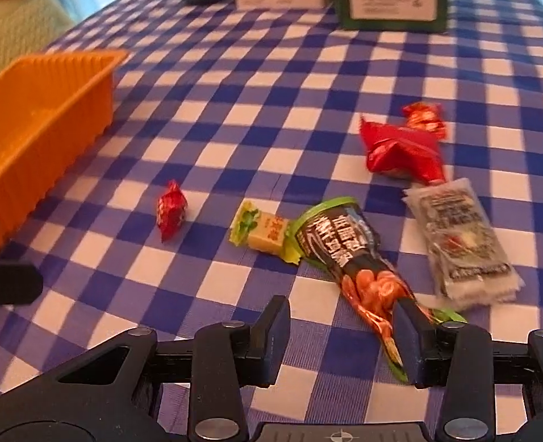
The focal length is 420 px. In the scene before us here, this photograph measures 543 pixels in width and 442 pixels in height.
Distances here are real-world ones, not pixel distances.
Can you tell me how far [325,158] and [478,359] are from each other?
0.818 feet

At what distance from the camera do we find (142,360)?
3.18 inches

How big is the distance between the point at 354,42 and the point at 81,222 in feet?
1.058

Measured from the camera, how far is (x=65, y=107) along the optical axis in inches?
12.57

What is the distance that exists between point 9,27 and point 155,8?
82.6 centimetres

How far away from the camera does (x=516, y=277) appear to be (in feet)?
0.647

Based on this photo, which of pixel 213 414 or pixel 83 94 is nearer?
pixel 213 414

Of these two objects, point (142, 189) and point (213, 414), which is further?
point (142, 189)

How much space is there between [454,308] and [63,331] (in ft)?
0.782

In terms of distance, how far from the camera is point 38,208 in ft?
1.120

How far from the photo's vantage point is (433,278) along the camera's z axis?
226 millimetres

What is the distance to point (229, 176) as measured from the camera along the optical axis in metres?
0.317

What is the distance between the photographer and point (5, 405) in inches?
2.34

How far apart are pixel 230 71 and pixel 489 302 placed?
338 mm

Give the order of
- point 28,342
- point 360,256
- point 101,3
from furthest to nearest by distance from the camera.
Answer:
point 101,3
point 28,342
point 360,256

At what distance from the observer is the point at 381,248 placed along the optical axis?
0.248m

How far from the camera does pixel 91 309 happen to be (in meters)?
0.259

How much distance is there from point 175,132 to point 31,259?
0.548 feet

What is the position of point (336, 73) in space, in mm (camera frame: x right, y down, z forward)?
(60, -141, 386)

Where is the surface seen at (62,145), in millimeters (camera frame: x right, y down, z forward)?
(-190, -64, 345)

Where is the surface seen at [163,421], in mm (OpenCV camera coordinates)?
(-58, 101, 195)

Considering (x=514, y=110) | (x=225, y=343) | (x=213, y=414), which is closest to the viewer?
(x=213, y=414)

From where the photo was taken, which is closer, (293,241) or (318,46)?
(293,241)
